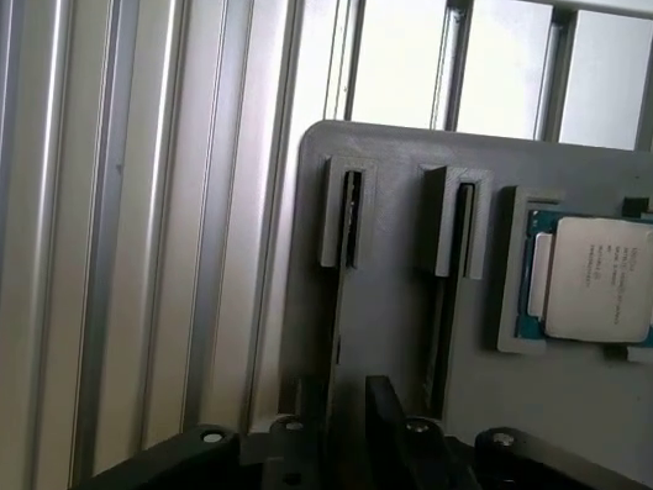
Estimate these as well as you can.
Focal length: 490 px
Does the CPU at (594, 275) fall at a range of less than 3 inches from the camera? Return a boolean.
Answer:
False
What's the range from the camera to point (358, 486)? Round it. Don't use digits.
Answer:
Seven inches
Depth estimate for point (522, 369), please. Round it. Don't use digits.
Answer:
Seven inches
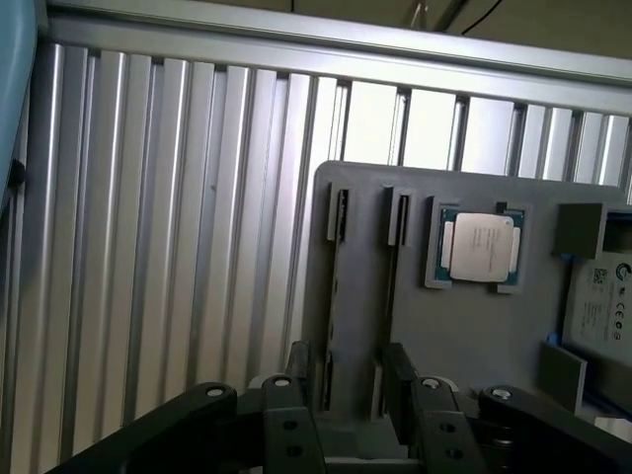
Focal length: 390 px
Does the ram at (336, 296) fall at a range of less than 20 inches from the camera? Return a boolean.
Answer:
True
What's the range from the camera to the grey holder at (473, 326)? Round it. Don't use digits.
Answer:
Ten inches
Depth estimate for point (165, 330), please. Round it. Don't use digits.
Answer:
Ten inches
